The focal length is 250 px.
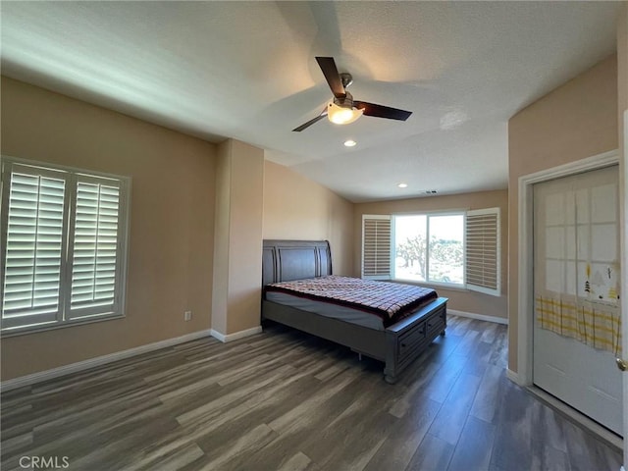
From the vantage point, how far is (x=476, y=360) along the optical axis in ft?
10.2

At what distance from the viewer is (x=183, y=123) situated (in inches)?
125

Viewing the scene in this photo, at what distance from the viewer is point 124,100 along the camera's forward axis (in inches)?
106

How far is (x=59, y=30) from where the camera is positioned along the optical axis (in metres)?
1.79

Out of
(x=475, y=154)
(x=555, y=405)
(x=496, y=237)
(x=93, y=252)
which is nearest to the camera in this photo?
(x=555, y=405)

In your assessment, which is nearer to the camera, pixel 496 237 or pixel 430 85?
pixel 430 85

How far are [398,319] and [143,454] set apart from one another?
2.52 m

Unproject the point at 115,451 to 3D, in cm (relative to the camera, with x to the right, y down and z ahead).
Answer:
(-134, 146, 170)

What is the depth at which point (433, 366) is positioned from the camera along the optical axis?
2.97 metres

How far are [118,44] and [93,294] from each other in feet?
8.06

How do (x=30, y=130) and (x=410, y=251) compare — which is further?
(x=410, y=251)

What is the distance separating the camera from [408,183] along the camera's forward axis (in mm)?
4824

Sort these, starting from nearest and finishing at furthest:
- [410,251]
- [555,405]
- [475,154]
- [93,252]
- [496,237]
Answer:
1. [555,405]
2. [93,252]
3. [475,154]
4. [496,237]
5. [410,251]

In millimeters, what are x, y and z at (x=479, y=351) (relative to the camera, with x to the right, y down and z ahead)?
(2205, 1551, 3355)

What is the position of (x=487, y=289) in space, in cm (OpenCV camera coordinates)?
(312, 98, 453)

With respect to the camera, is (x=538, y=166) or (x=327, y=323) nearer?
(x=538, y=166)

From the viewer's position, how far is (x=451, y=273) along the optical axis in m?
5.26

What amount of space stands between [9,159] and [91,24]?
5.26 feet

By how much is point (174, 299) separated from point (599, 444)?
169 inches

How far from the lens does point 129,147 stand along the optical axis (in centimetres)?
304

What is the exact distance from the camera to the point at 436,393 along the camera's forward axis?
2.43m

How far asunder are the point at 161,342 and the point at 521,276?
4.26m

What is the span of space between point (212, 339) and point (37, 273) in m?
2.03
